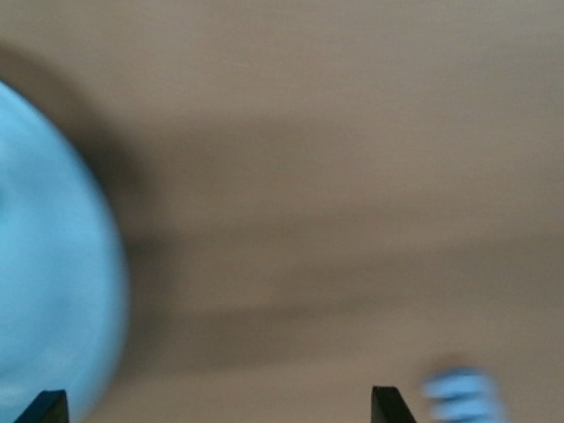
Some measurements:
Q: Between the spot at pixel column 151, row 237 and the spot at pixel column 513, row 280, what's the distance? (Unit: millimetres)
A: 164
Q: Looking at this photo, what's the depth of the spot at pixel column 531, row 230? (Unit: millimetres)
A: 229
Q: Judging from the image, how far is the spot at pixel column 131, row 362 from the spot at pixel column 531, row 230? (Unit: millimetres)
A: 195
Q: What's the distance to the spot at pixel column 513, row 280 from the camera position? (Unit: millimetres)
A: 236
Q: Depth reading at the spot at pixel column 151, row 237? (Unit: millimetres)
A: 227
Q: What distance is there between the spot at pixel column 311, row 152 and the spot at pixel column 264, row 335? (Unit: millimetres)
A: 89
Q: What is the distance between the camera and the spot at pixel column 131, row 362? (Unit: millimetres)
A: 246
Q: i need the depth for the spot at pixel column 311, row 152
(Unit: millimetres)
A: 218
